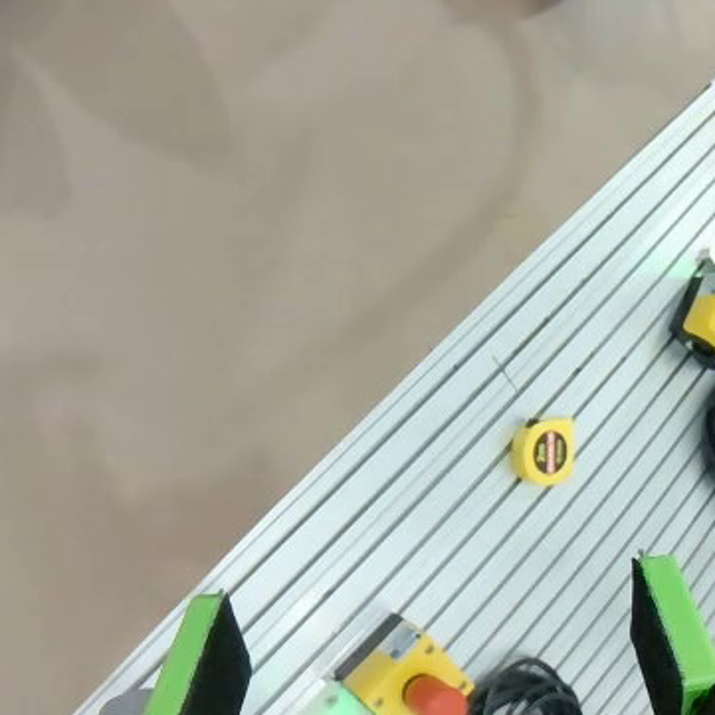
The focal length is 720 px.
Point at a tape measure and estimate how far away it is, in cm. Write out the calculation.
Location: (545, 442)
Opposite edges: (542, 420), (542, 484)
Span in the image = 484 - 420 = 64 px
Actual span ~ 5.6 cm
Depth = focal length * actual span / span in the image = 720 * 5.6 / 64 = 63.0 cm
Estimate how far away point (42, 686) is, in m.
0.327
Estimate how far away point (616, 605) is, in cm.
71.7
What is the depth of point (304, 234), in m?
0.400
